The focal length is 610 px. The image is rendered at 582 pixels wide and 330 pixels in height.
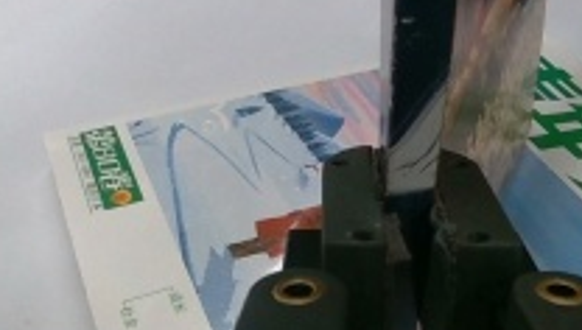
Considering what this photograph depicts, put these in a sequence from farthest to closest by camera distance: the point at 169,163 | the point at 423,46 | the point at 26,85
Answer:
the point at 26,85 → the point at 169,163 → the point at 423,46

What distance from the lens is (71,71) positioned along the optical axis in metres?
0.316

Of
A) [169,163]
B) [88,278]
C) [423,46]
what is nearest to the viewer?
[423,46]

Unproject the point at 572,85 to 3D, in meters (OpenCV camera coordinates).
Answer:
(0.143, -0.041, 0.297)

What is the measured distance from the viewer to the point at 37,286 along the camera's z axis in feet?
0.725

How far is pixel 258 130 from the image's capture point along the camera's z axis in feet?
0.861

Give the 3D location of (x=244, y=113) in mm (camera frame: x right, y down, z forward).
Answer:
(-19, -22, 271)

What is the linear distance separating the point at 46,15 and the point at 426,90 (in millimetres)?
318

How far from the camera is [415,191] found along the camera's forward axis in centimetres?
8.9

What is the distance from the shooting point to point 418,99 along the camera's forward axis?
0.267ft

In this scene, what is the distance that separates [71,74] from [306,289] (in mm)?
267

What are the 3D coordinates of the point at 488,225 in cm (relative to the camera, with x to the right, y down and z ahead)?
(2.8, 0.9, 8.4)

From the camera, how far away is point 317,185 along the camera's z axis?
23.8cm

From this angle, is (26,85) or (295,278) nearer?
(295,278)

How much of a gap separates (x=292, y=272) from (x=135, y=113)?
0.661 feet

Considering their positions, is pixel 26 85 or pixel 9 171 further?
pixel 26 85

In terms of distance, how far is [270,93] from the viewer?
282mm

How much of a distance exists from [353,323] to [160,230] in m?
0.147

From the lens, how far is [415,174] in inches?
3.43

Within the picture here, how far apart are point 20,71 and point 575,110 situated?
0.885 feet

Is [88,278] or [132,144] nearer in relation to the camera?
[88,278]

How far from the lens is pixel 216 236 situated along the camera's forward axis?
8.58 inches
